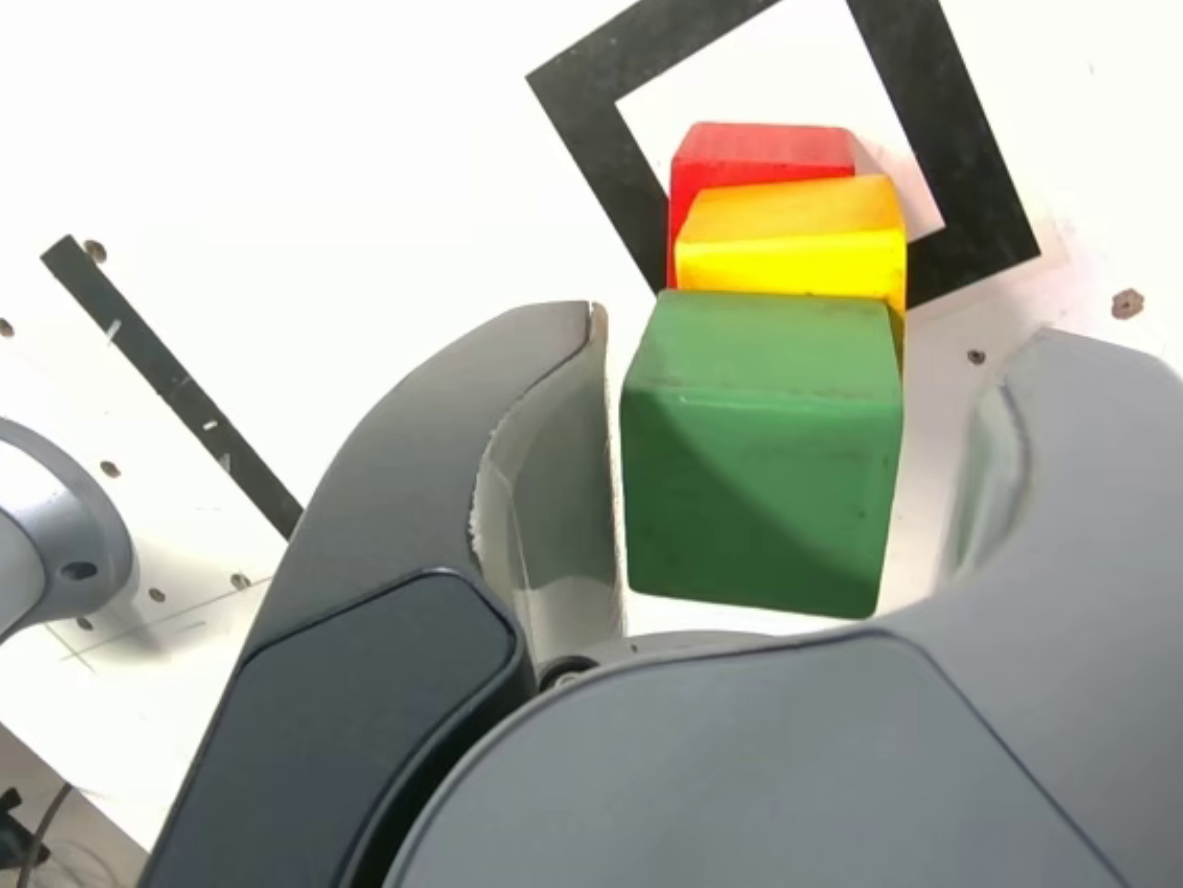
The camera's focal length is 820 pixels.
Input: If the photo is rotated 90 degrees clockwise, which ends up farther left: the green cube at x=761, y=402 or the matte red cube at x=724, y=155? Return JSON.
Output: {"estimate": "the green cube"}
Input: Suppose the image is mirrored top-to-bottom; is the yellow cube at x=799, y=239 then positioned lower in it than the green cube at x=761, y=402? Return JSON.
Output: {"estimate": "yes"}
